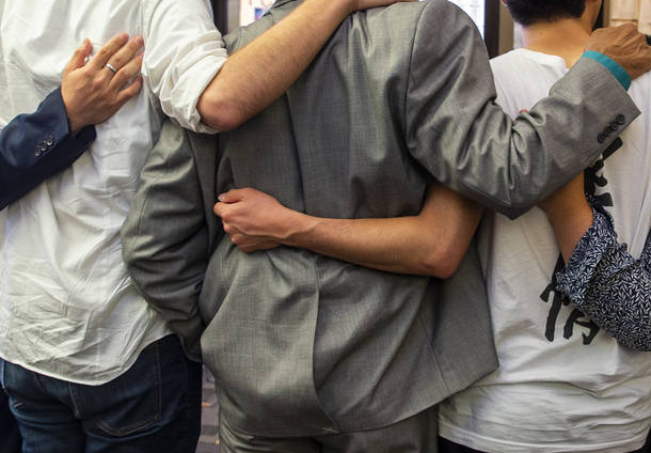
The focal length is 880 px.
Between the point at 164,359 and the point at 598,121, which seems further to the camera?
the point at 164,359

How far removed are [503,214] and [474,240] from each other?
0.47 feet

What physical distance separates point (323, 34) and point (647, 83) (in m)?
0.47

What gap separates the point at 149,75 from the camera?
130 cm

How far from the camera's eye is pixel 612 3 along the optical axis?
7.03m

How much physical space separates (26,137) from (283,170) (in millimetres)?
405

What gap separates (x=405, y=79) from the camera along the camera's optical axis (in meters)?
1.16

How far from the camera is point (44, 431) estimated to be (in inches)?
58.7

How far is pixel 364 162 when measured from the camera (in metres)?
1.21

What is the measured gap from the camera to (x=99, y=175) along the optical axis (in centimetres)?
139

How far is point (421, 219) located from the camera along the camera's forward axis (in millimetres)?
1226

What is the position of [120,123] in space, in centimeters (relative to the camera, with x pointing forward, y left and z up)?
(139, 32, 16)

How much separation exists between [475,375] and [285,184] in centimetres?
38

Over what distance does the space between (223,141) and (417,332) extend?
1.29ft

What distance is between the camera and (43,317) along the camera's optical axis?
1407 millimetres

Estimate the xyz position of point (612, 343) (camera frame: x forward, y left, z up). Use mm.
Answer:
(1262, -417, -170)

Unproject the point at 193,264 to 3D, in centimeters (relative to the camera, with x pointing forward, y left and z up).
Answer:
(135, 20, -6)

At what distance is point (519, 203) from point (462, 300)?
21 centimetres

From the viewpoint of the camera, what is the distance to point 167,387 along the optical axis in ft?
4.74
